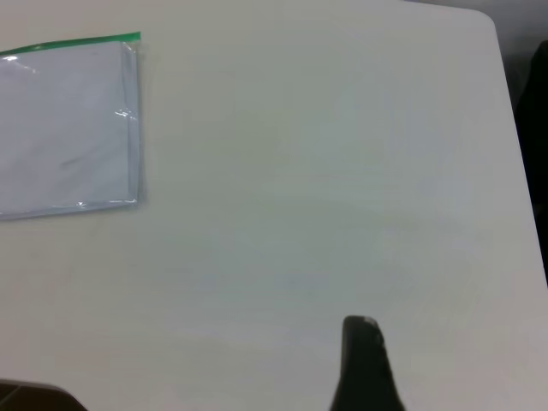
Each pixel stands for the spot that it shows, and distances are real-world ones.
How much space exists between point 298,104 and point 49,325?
0.350 metres

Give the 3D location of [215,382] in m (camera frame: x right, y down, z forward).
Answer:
(-0.046, 0.147, 0.445)

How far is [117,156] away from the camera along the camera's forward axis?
0.560 metres

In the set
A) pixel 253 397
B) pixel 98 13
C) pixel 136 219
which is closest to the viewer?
pixel 253 397

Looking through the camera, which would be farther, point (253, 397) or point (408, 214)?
point (408, 214)

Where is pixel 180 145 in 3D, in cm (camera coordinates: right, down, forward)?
(-9.8, -7.0, 57.1)

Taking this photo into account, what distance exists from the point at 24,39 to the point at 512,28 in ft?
2.179

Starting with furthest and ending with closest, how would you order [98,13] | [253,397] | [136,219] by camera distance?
[98,13], [136,219], [253,397]

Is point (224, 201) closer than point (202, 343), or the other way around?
point (202, 343)

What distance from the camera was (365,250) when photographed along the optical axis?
51.6 centimetres

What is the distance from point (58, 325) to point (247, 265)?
0.576 ft

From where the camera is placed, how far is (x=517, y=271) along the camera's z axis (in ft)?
1.686

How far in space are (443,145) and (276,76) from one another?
211 mm

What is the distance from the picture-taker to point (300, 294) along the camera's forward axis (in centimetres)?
48.9

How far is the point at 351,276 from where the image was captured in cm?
50.1

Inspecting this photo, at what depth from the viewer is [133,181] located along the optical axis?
0.545 metres

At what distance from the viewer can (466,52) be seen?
66.2 cm

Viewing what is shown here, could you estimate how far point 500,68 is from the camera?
2.140ft

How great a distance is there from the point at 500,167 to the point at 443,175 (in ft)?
0.214

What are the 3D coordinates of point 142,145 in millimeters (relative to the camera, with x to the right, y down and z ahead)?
(-138, -71, 569)

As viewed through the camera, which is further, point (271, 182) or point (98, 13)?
point (98, 13)

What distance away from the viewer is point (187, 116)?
1.942 ft

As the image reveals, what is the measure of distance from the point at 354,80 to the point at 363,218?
7.52 inches
